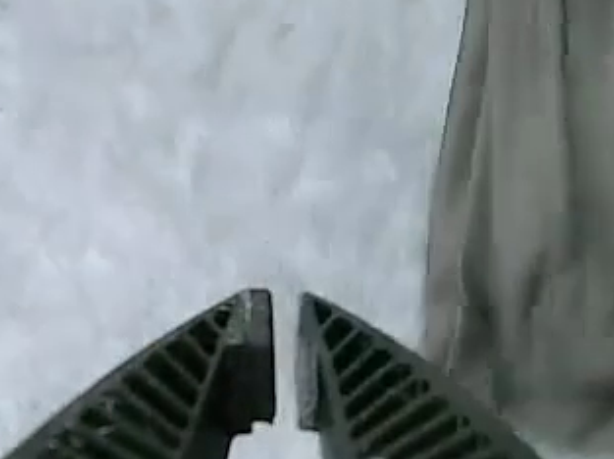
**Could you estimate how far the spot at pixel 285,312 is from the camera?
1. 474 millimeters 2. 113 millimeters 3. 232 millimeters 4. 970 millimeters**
3.

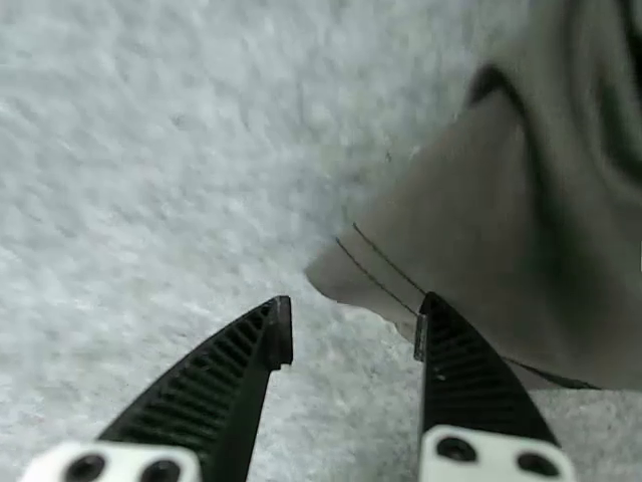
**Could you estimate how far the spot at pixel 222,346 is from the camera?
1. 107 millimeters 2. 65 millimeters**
1.

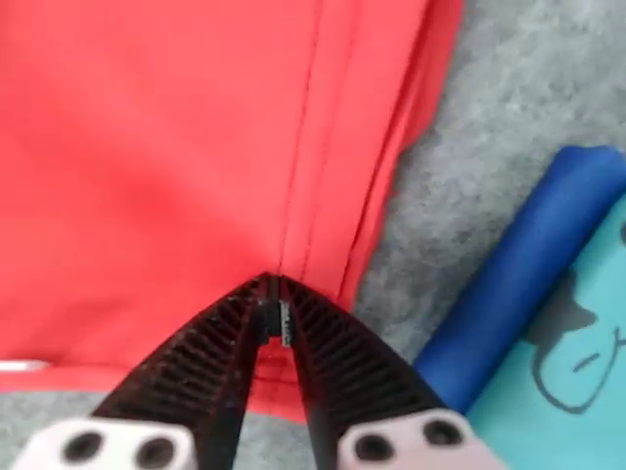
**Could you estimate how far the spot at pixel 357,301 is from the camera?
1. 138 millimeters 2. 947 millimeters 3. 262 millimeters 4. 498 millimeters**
1.

